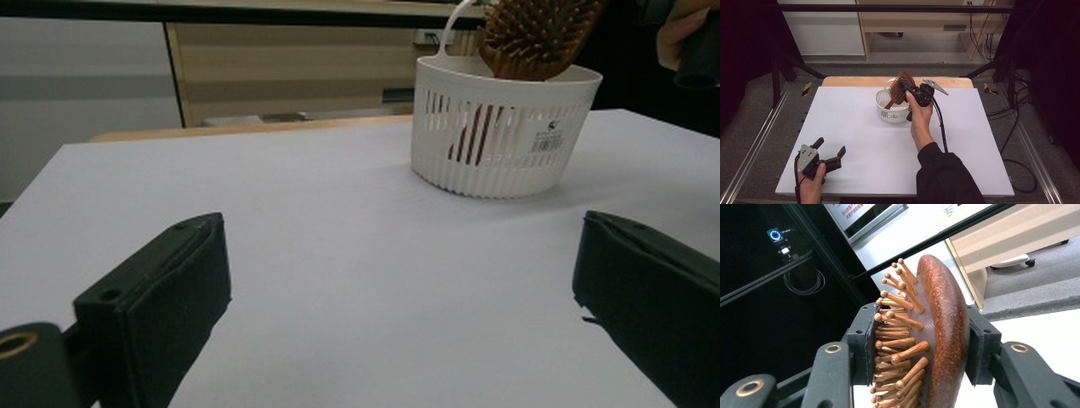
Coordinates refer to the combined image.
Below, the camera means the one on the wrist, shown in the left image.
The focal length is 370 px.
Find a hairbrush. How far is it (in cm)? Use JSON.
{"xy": [534, 34], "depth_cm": 30.2}
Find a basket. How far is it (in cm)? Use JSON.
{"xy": [499, 138], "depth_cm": 28.8}
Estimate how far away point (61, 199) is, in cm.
28.5
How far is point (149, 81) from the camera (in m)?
1.23
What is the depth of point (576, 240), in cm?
27.3
